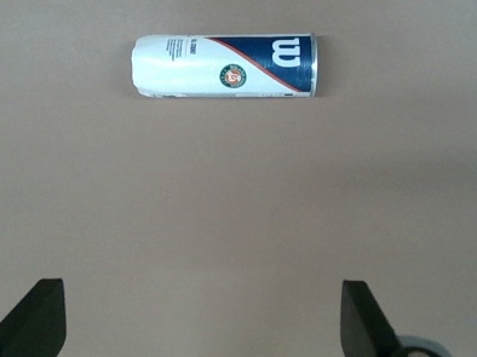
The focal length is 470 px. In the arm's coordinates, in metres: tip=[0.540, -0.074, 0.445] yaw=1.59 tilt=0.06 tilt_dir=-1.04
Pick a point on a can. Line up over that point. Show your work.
Can: at (173, 65)
Spot straight below the gripper: (244, 135)
Error right in the picture ≈ -0.075 m
Error up in the picture ≈ 0.089 m
Picture right, in the arm's axes = (cos(yaw), sin(yaw)) = (cos(1.59), sin(1.59)) = (-0.019, 1.000)
Picture up, in the arm's axes = (-sin(yaw), cos(yaw)) = (-1.000, -0.019)
Move = error right × picture right + error up × picture up = -0.075 × (-0.019, 1.000) + 0.089 × (-1.000, -0.019) = (-0.088, -0.077) m
Target = tip + move = (0.540, -0.074) + (-0.088, -0.077) = (0.452, -0.151) m
Length of the move = √((-0.088)² + (-0.077)²) = 0.117 m
Lined up before the move (within 0.02 m)? 0.117 ≥ 0.02, so no
